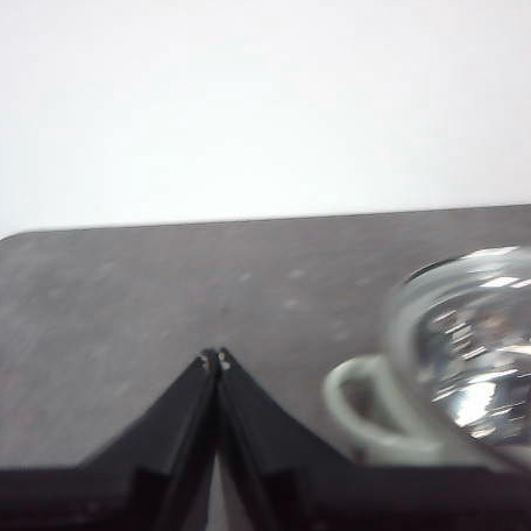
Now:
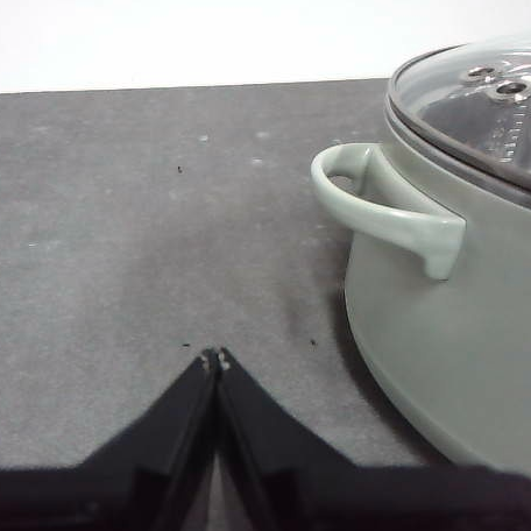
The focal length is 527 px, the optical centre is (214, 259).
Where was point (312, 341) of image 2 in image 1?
hidden
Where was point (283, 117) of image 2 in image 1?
[316, 254]
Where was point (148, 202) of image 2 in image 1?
[198, 345]
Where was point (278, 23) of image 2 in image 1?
[311, 168]
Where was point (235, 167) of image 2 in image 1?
[273, 308]
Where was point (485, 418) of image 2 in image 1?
out of view
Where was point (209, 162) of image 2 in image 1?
[250, 303]
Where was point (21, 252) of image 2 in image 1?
[94, 395]
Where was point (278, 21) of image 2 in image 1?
[311, 166]
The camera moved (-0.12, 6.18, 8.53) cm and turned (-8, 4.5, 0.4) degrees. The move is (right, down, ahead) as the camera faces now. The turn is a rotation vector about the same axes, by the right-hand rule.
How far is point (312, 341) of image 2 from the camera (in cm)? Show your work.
Same point in image 1: hidden, so can't triangulate
Depth by eye ≈ 30.9 cm
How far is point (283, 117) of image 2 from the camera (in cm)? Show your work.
Same point in image 1: (316, 254)
Lens distortion: small
Corrected for the turn = (316, 254) rotated by (8, -4.5, -0.4) degrees = (274, 180)
Disparity in y = 180 - 117 = 63 px
Pixels from centre = 180 - 259 = -79 px
Depth = (focal length · move down - pixels from centre · move ahead) / disparity = (527 · 6.18 - (-79) · 8.53) / 63 = (3256.86 - (-673.87)) / 63 = 3930.73 / 63 = 62.4 cm
